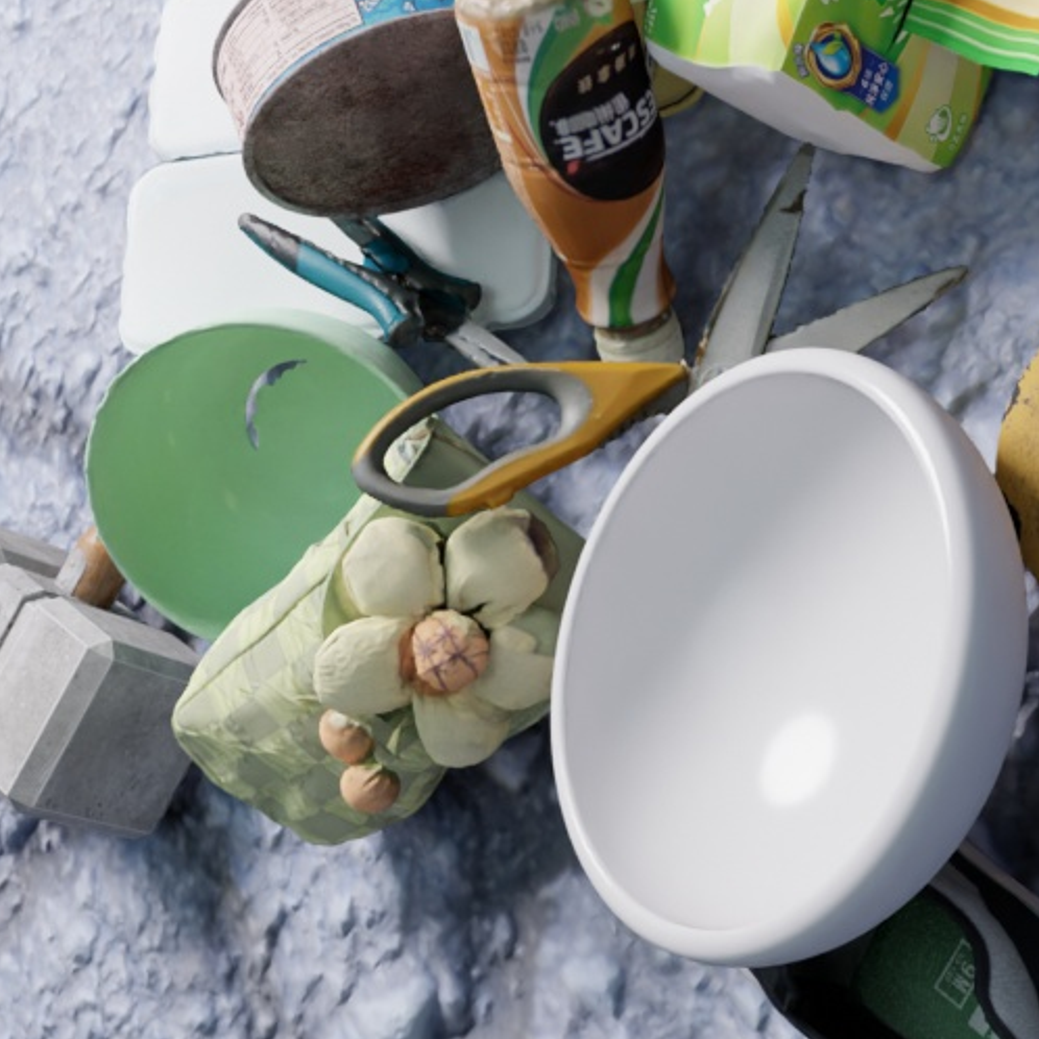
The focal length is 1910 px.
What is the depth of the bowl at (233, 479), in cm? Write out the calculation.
Opposite edges: (127, 582), (374, 337)
True size across the view ~ 14.3 cm
Size in pixels = sqrt((374 - 127)**2 + (582 - 337)**2) = 348 px
Depth = focal length * true size / size in pixels = 1910 * 14.3 / 348 = 78.5 cm
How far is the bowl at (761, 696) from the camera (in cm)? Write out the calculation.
Opposite edges: (788, 349), (788, 965)
True size across the view ~ 18.0 cm
Size in pixels = 965 - 349 = 616 px
Depth = focal length * true size / size in pixels = 1910 * 18.0 / 616 = 55.8 cm
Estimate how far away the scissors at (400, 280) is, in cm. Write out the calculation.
Opposite edges: (253, 214), (489, 366)
True size across the view ~ 11.3 cm
Size in pixels = sqrt((489 - 253)**2 + (366 - 214)**2) = 281 px
Depth = focal length * true size / size in pixels = 1910 * 11.3 / 281 = 76.8 cm
